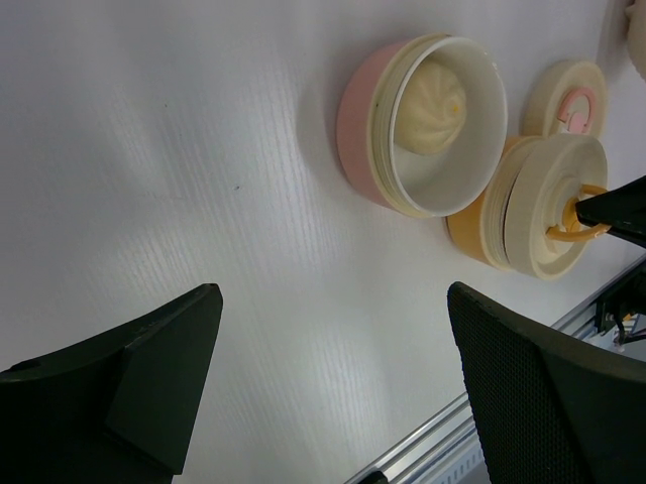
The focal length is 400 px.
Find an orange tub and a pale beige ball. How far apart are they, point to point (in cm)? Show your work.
Orange tub: at (474, 230), depth ≈ 31.7 cm
Pale beige ball: at (429, 96), depth ≈ 23.9 cm
Gap in the image plane ≈ 9.7 cm
Depth gap = 31.7 − 23.9 = 7.8 cm
Total distance = √(gap in the image plane² + depth gap²) = √(9.7² + 7.8²) = 12.4 cm
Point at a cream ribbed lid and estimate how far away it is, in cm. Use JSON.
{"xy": [550, 202], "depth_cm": 29.3}
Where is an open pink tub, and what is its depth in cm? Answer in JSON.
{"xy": [353, 121], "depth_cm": 23.9}
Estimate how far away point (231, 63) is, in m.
0.217
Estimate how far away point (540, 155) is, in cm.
29.3
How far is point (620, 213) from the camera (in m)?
0.274
